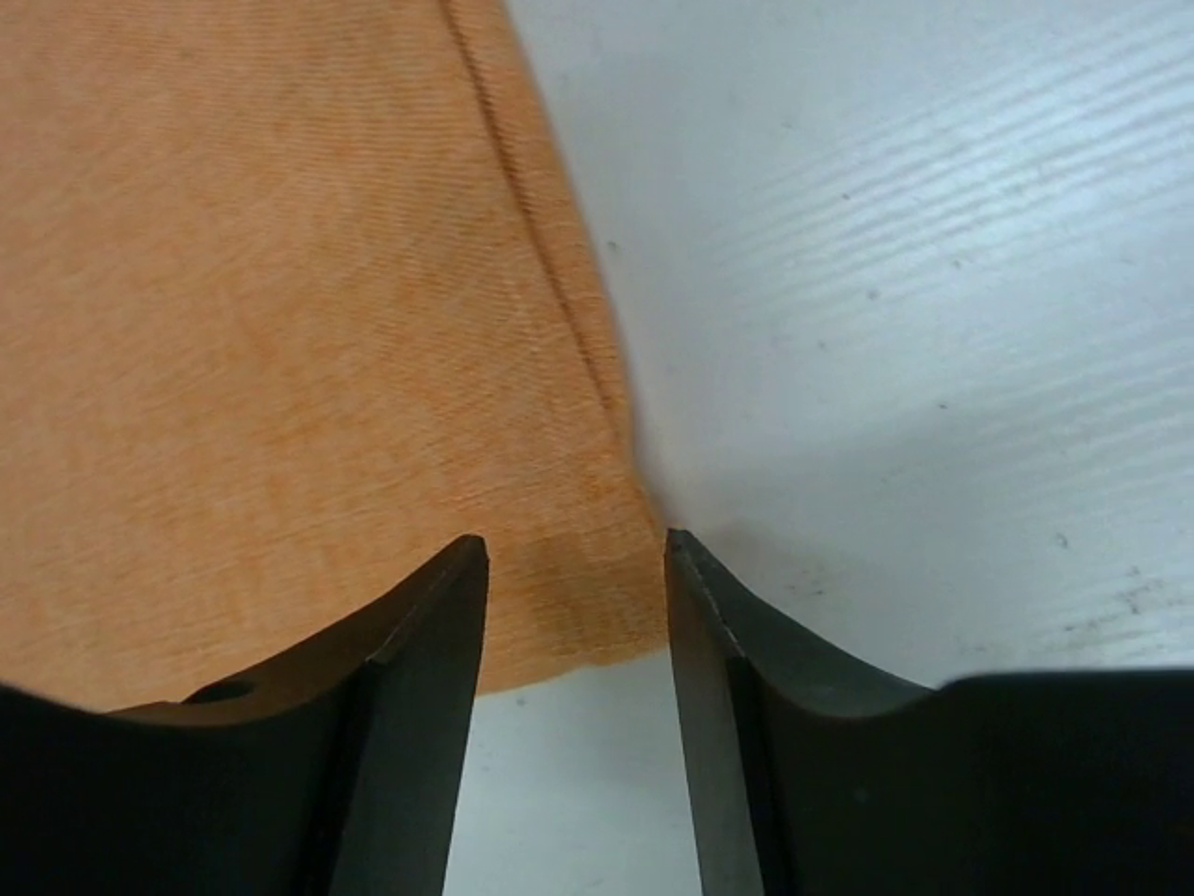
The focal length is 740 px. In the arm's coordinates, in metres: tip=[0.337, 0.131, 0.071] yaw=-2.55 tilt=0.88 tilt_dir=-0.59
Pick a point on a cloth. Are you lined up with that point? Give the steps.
Cloth: at (308, 350)
Spot straight below the gripper: (634, 523)
Offset right in the image: about -0.102 m
Offset up in the image: about 0.046 m
Image right, in the arm's axes = (cos(yaw), sin(yaw)) = (cos(-2.55), sin(-2.55)) = (-0.830, -0.558)
Image up, in the arm's axes = (-sin(yaw), cos(yaw)) = (0.558, -0.830)
Move = offset right * image right + offset up * image up = -0.102 * (-0.830, -0.558) + 0.046 * (0.558, -0.830) = (0.110, 0.019) m
Goal = tip + move = (0.337, 0.131) + (0.110, 0.019) = (0.447, 0.150) m
Length of the move = sqrt(0.110^2 + 0.019^2) = 0.112 m
Lined up (within 0.02 m)? 0.112 >= 0.02, so no
